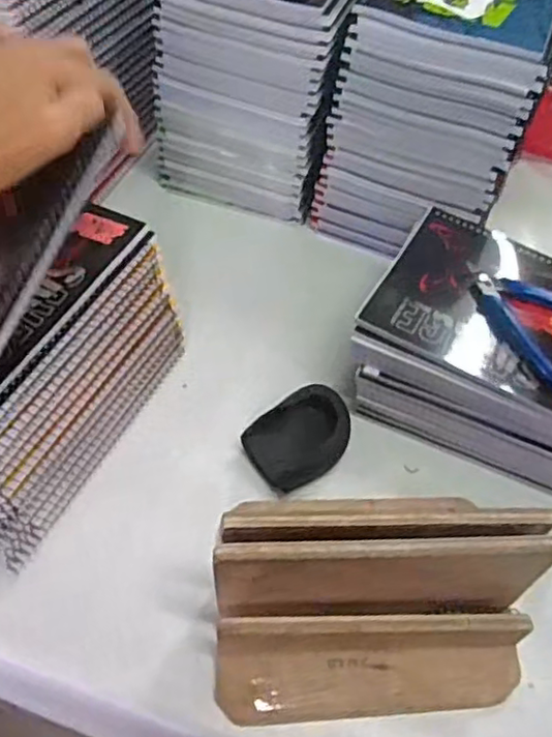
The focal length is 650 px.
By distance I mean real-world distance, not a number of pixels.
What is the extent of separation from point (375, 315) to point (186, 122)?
0.275 metres

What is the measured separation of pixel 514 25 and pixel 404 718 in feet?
1.605

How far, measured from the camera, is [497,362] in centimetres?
48.0

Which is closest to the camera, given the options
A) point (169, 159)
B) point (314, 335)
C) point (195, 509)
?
point (195, 509)

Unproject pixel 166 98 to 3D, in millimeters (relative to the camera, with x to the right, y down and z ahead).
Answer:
(-101, -250, 601)

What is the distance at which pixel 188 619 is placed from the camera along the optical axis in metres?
0.456

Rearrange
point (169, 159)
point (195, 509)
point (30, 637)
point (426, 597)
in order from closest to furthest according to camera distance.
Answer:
point (426, 597)
point (30, 637)
point (195, 509)
point (169, 159)

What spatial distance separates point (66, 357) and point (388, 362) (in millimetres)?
234

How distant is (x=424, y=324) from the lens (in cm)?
49.5

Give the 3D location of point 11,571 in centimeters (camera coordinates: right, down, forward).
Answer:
(-18.1, 13.9, 46.0)

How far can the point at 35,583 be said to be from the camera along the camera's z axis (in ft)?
1.519

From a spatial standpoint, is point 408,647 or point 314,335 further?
point 314,335

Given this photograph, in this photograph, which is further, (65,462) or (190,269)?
(190,269)

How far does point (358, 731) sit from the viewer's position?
413mm

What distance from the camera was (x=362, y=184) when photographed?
606 millimetres

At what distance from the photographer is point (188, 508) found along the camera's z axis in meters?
0.503

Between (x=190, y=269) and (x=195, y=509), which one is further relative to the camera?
(x=190, y=269)

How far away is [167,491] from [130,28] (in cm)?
43.3

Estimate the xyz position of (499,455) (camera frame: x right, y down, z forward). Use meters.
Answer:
(0.173, 0.067, 0.503)

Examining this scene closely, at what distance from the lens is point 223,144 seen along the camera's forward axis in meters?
0.619

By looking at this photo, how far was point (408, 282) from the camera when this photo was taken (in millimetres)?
519

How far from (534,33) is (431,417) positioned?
297 millimetres

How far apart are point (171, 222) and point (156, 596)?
369 millimetres
